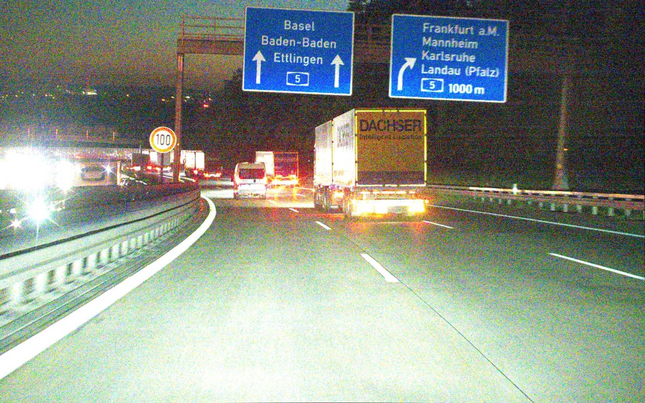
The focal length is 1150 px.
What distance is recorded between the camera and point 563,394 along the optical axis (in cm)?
817

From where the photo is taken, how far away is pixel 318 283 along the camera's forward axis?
1676 centimetres

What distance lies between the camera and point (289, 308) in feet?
44.8

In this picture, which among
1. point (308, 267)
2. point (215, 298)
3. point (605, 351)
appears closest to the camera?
point (605, 351)

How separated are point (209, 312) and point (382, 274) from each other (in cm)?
545

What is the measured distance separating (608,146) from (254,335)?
5063 centimetres

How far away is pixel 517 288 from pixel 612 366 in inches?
259

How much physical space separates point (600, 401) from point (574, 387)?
0.54m

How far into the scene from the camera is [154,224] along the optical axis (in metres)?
24.8

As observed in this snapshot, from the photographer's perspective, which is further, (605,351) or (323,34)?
(323,34)

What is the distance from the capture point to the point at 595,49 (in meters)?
69.2

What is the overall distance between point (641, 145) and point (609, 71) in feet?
59.5

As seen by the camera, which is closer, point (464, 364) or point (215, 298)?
point (464, 364)

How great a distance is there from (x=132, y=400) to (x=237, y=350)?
236 centimetres

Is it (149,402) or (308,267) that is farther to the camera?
(308,267)

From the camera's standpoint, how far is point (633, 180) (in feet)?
165

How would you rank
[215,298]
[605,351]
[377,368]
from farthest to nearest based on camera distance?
[215,298]
[605,351]
[377,368]

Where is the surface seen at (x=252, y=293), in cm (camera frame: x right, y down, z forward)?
(-91, 128, 1547)

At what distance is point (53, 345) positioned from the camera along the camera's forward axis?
10.7 meters

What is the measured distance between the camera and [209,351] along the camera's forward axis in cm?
1029

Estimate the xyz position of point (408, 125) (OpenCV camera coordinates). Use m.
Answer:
(2.99, -2.44, 39.08)

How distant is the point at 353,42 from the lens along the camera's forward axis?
181 ft

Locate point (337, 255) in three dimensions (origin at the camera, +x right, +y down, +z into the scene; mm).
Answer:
(345, 1141, 22969)
